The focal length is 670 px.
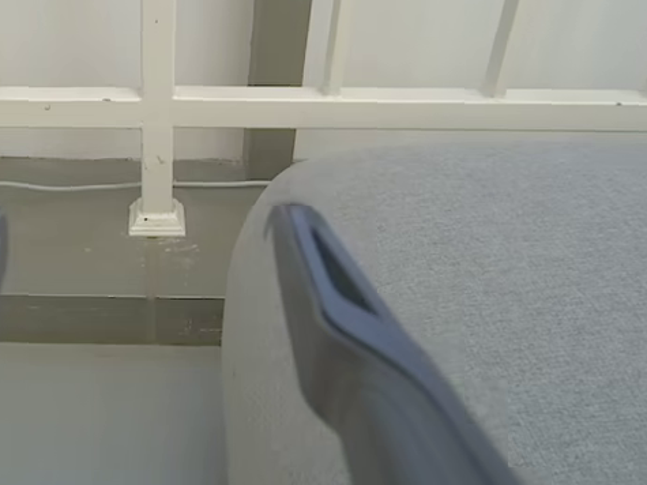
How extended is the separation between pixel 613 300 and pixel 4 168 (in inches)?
32.01

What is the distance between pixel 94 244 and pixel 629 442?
2.036 feet

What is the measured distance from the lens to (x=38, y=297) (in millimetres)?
699

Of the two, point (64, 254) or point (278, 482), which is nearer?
point (278, 482)

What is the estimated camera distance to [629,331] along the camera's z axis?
1.172ft

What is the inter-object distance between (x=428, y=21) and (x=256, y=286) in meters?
0.667

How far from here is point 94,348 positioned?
74.4 cm

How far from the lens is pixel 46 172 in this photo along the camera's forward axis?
91.3cm

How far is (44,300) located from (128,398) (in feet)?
0.462

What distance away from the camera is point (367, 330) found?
88 millimetres

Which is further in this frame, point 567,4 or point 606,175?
point 567,4

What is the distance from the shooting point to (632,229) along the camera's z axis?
426mm

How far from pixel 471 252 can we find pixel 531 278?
0.106 feet

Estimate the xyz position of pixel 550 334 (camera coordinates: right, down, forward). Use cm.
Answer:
(10.0, 4.1, 35.5)

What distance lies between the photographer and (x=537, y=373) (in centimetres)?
33.6

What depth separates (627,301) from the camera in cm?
37.4

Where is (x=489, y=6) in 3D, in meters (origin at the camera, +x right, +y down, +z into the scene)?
(0.225, -0.329, 1.000)

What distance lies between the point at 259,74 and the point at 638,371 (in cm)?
70.2

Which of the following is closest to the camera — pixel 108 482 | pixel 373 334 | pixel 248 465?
pixel 373 334

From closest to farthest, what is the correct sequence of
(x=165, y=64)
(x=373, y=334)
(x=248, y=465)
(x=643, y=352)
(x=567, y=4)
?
1. (x=373, y=334)
2. (x=643, y=352)
3. (x=248, y=465)
4. (x=165, y=64)
5. (x=567, y=4)

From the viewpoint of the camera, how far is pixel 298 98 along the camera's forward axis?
0.778m

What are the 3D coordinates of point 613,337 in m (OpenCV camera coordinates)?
(0.125, 0.041, 0.354)
